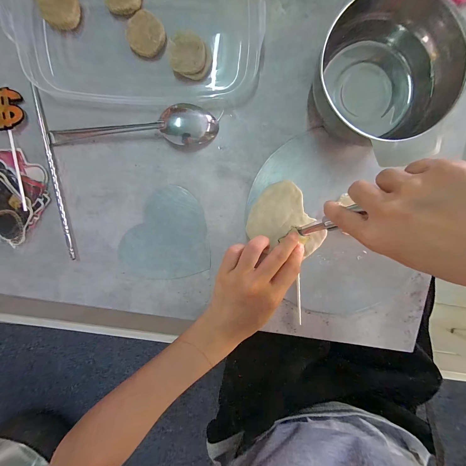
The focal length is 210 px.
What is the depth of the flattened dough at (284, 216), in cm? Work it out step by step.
Edge pixels: (253, 204), (327, 234)
Physical size ≈ 9.0 cm
Size in the image = √((327 − 253)² + (234 − 204)²) = 80 px
Distance from the camera = focal length × physical size / size in the image = 210 × 9.0 / 80 = 23.6 cm
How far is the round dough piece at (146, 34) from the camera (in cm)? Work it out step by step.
Edge pixels: (146, 10), (146, 59)
Physical size ≈ 4.9 cm
Size in the image = 59 − 10 = 49 px
Distance from the camera = focal length × physical size / size in the image = 210 × 4.9 / 49 = 21.0 cm
